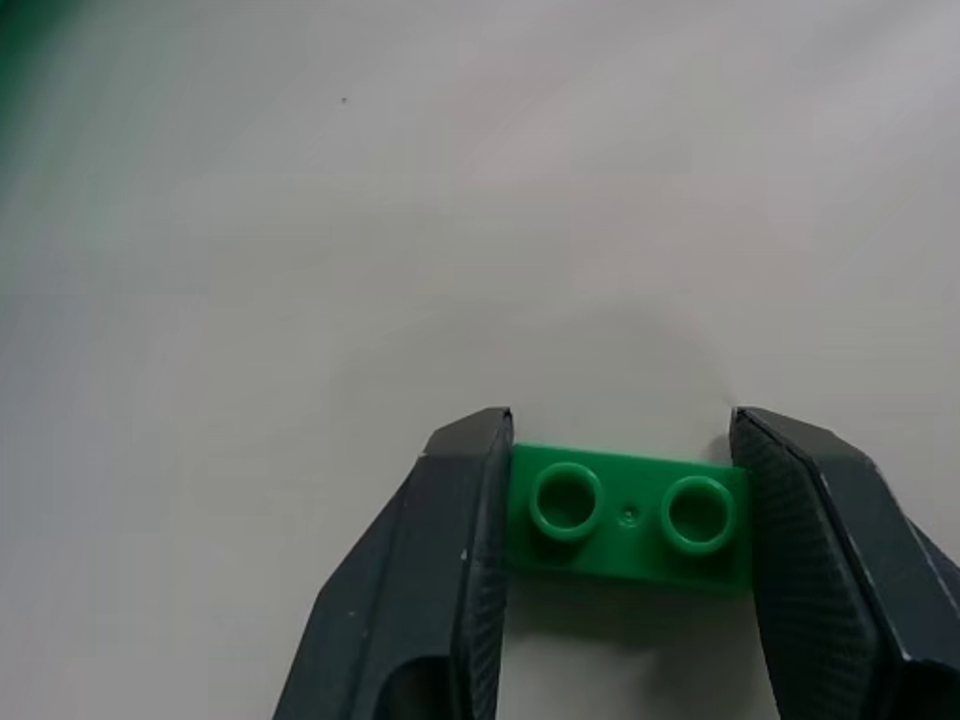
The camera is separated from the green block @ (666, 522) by 9.0 centimetres.
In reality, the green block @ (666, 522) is 1.5 centimetres wide.
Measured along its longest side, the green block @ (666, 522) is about 3.1 centimetres.
